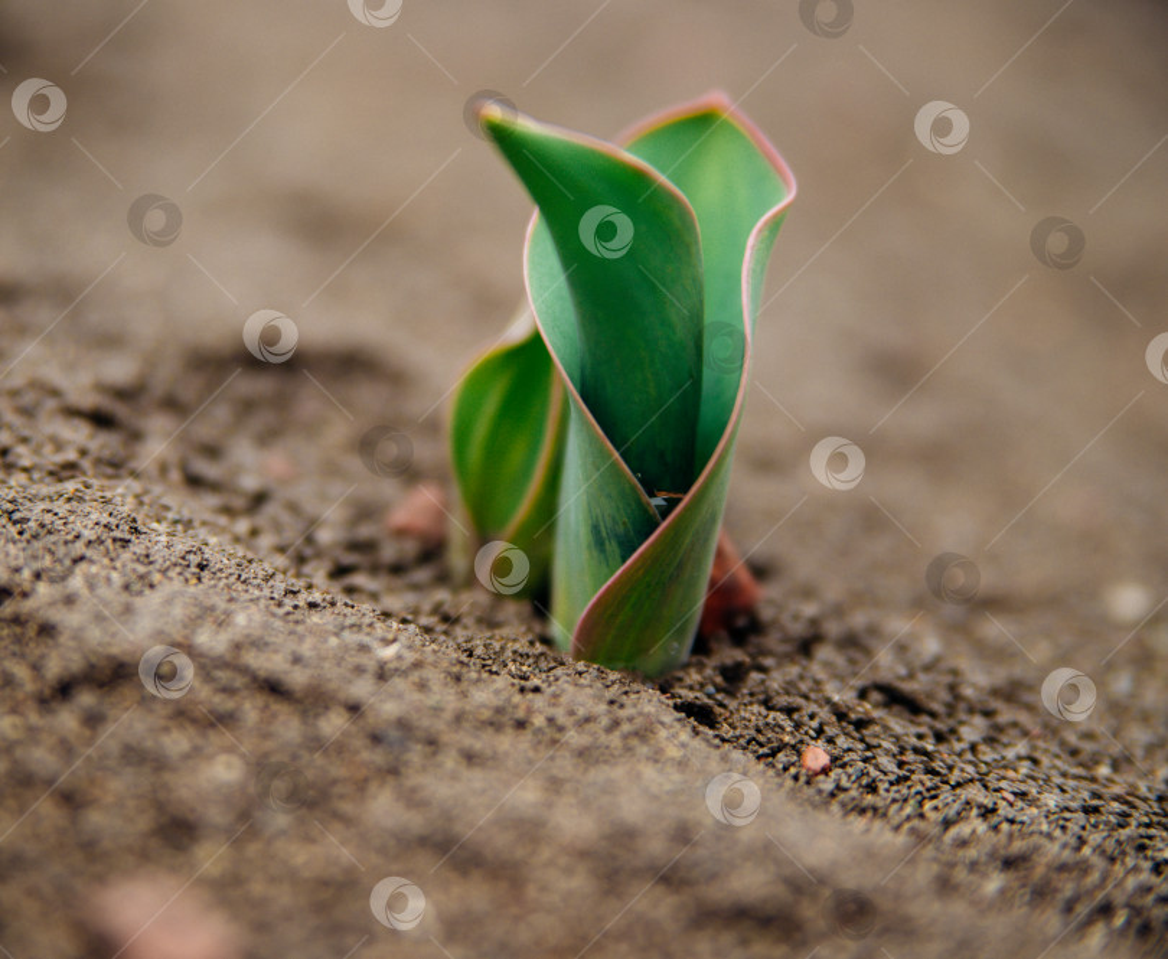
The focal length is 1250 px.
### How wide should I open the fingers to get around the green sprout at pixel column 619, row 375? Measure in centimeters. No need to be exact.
4 cm.

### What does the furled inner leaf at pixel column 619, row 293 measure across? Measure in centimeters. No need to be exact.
2 cm.

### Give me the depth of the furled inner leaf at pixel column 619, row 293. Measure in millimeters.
167 mm.

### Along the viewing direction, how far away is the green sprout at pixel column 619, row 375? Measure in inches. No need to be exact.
7 in.

